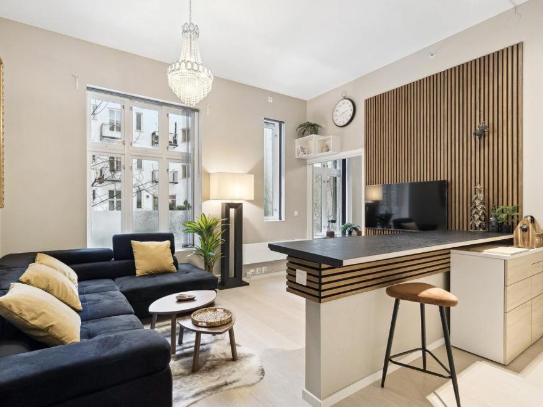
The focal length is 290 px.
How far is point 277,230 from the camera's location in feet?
17.6

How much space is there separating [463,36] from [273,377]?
4271 mm

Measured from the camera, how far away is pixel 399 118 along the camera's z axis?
4.29 metres

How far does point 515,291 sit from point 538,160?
4.80 ft

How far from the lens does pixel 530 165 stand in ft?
10.2

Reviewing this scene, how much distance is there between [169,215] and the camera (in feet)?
14.3

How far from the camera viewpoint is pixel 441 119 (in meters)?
3.86

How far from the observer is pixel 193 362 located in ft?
7.01

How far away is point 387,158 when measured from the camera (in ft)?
14.6

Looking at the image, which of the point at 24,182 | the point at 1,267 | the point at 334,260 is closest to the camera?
the point at 334,260

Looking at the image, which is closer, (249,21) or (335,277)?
(335,277)

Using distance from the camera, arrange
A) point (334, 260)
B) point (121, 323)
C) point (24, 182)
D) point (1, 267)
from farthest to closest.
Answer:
1. point (24, 182)
2. point (1, 267)
3. point (121, 323)
4. point (334, 260)

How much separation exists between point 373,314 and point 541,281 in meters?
2.00

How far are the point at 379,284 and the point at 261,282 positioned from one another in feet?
9.41

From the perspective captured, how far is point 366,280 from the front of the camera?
205 cm

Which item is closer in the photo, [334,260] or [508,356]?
[334,260]

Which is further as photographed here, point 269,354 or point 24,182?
point 24,182

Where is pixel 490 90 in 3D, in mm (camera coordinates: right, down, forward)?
(2445, -1264, 3426)

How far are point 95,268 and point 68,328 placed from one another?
1.80m

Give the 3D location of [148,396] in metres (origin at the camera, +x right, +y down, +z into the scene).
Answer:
(-0.61, 0.95, 1.40)

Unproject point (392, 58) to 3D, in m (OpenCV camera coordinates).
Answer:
(1.71, -2.05, 4.27)

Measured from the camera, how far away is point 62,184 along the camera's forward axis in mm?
3457

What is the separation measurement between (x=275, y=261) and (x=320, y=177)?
2192mm
